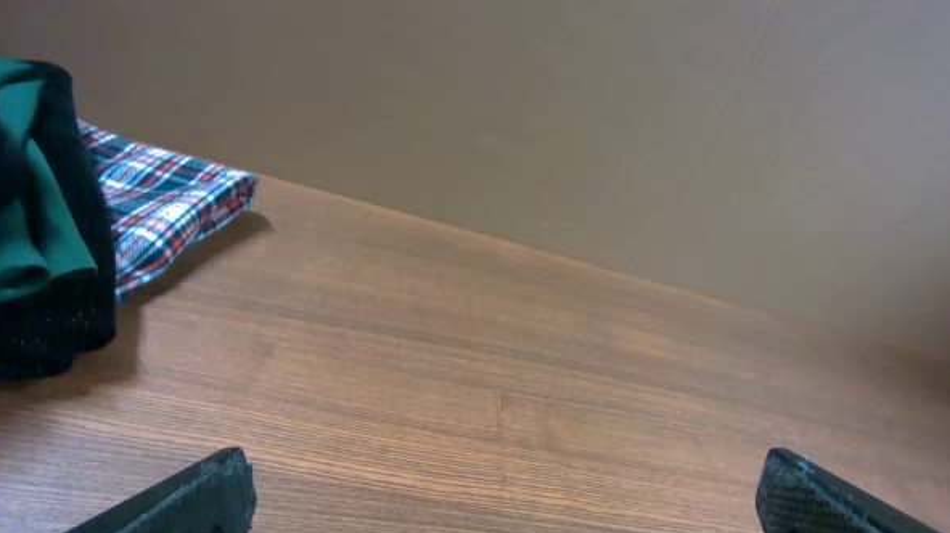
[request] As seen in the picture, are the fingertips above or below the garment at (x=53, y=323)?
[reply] Below.
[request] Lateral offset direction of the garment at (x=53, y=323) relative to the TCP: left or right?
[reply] Left.
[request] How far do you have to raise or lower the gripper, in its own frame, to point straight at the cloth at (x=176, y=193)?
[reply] 1.5 inches down.
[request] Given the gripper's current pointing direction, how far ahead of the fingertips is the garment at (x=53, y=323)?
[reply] 6.1 inches.
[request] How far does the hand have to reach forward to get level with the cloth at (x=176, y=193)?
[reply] 12.9 inches.
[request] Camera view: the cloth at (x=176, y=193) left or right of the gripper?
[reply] Left.
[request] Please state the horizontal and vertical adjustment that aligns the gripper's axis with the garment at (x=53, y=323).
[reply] 9.0 inches left, 2.3 inches down.
